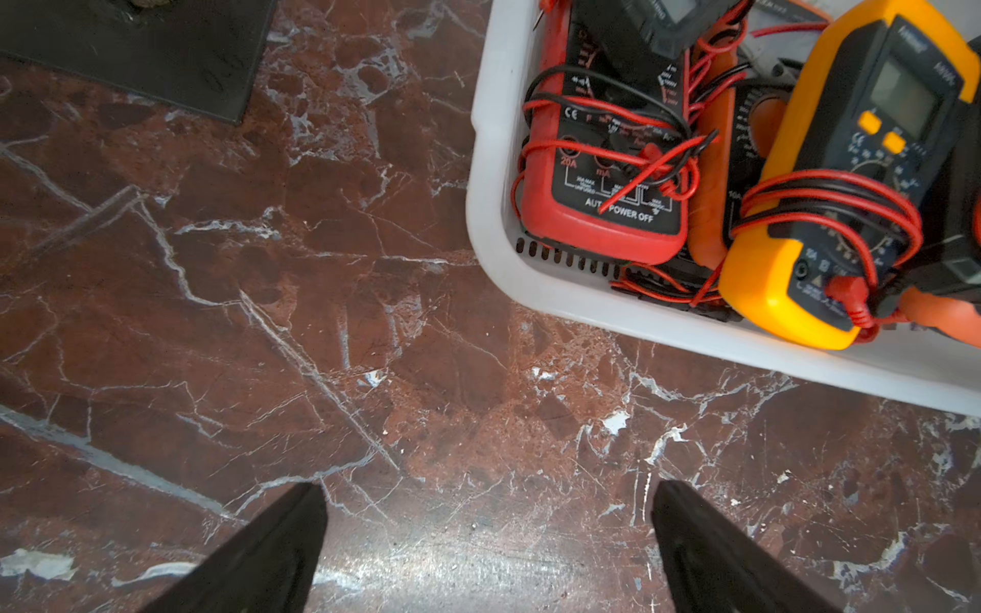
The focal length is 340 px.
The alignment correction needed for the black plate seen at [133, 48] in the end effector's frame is 20.6 cm left and 12.2 cm up.
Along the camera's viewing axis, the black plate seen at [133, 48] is 19.9 cm out.
